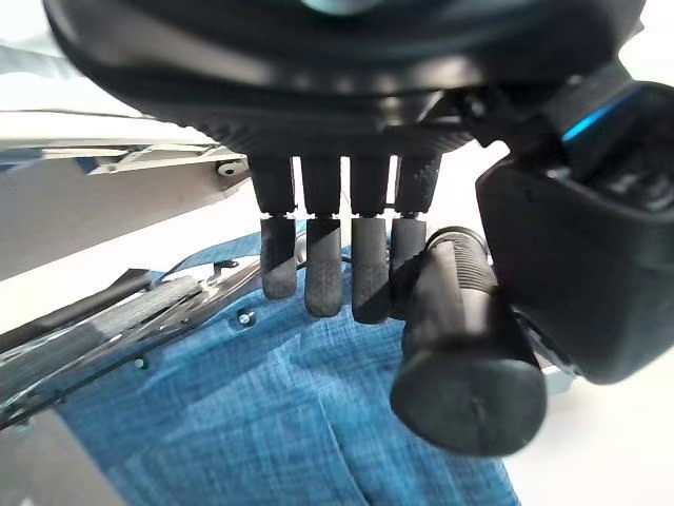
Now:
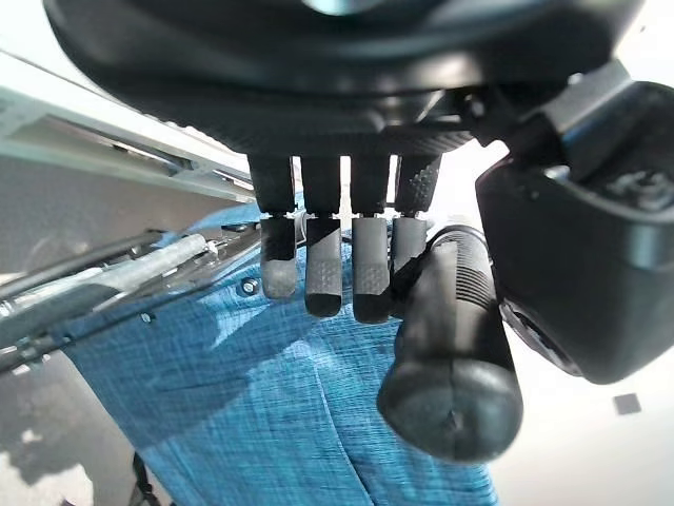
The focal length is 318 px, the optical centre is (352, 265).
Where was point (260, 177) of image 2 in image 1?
on the gripper
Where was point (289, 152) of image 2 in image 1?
on the gripper
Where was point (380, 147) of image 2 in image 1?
on the gripper
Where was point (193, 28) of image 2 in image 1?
on the gripper
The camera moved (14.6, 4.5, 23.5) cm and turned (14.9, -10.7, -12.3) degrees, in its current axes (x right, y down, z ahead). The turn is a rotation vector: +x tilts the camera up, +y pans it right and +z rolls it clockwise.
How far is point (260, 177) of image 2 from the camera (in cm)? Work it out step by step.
In image 1: it moves with the camera, so can't triangulate
Estimated depth ≈ 11.4 cm
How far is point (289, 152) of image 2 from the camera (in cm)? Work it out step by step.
In image 1: it moves with the camera, so can't triangulate
Estimated depth ≈ 8.3 cm
